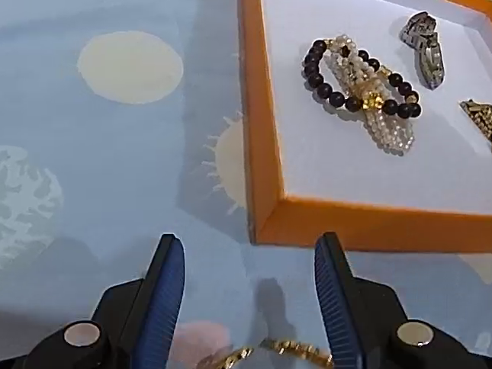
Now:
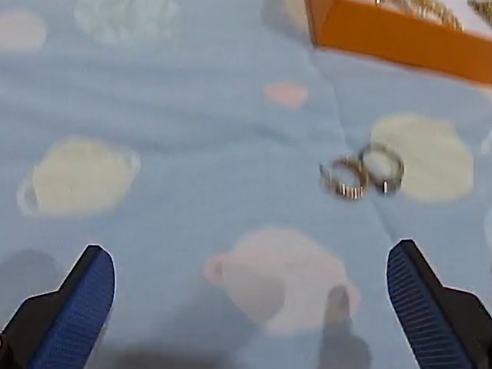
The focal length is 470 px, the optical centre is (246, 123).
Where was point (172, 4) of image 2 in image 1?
[54, 185]
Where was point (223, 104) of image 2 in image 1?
hidden
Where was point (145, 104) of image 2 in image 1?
out of view
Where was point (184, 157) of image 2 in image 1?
out of view
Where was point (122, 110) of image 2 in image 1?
out of view
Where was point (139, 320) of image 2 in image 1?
out of view
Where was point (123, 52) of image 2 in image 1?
out of view
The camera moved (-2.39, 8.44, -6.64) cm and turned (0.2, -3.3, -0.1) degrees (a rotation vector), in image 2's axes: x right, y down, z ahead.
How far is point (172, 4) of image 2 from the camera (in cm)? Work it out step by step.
Same point in image 1: (54, 185)
Lens distortion: too large to triangulate
Depth by eye: about 23.3 cm
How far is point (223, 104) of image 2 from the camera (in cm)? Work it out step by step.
Same point in image 1: hidden, so can't triangulate
Depth by eye: about 19.6 cm
